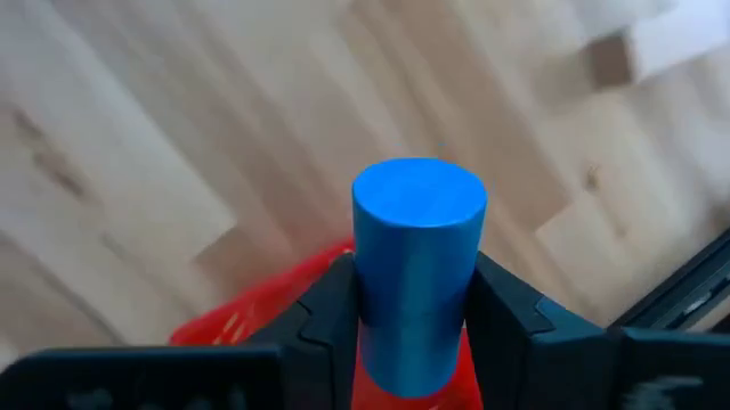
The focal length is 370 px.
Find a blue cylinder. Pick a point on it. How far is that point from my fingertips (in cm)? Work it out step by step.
Where the fingertips would meet: pixel (408, 269), depth ≈ 10.9 cm
Blue cylinder: pixel (419, 197), depth ≈ 8.2 cm
Forward = object depth - fingertip depth = 8.2 - 10.9 = -2.7 cm
Right of the fingertips ≈ 0.0 cm
Down from the fingertips ≈ -2.0 cm
Straight-line distance = sqrt(forward^2 + right^2 + down^2) = sqrt((-2.7)^2 + 0.0^2 + (-2.0)^2) = 3.4 cm
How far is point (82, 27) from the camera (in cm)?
17.7
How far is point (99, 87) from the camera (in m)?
0.181
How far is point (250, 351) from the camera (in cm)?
3.6
